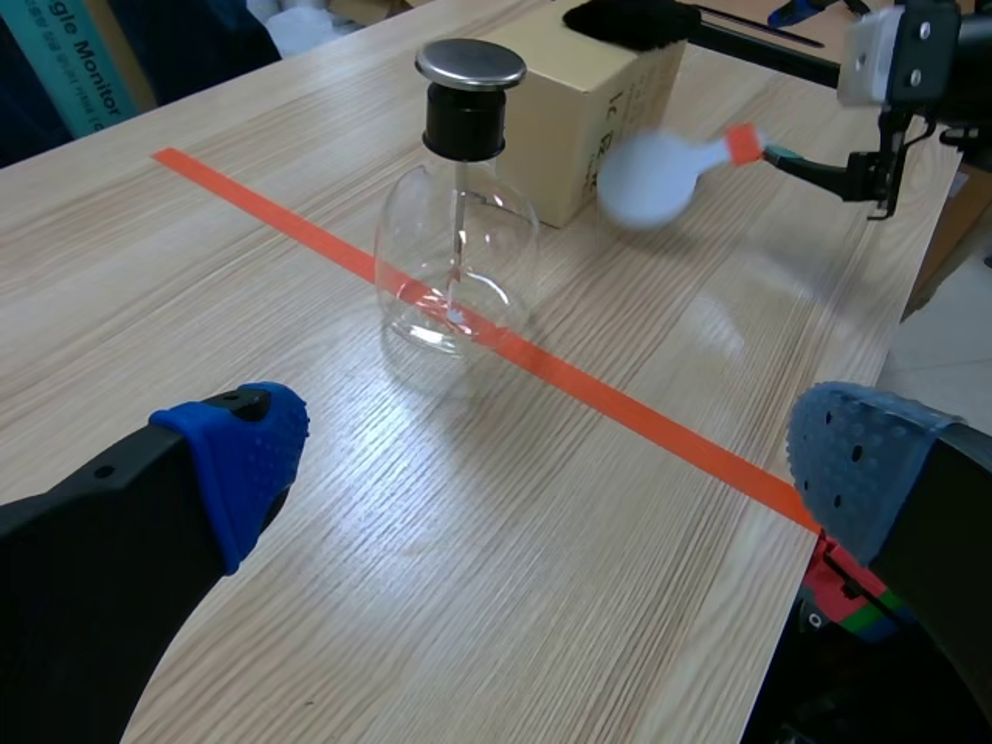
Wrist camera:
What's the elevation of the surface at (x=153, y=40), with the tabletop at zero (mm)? 29 mm
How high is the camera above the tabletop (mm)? 267 mm
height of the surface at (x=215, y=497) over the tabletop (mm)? 188 mm
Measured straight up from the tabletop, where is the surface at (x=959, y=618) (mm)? 193 mm
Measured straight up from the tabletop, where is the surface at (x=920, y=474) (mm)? 201 mm
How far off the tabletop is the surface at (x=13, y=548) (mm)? 209 mm
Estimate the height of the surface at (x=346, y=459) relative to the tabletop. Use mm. 0 mm
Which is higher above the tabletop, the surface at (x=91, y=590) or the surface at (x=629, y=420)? the surface at (x=91, y=590)
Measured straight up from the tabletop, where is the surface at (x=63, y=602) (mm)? 200 mm
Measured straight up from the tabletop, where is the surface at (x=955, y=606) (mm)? 193 mm
